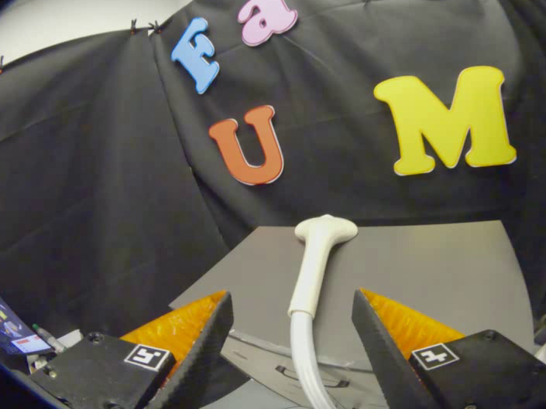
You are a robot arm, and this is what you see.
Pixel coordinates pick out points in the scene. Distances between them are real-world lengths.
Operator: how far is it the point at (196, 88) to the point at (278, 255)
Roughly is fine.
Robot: Around 79 cm
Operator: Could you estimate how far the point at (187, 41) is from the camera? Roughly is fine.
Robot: Around 74 cm
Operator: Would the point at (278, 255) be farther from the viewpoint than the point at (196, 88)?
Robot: No
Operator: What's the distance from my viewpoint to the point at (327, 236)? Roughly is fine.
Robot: Around 41 cm
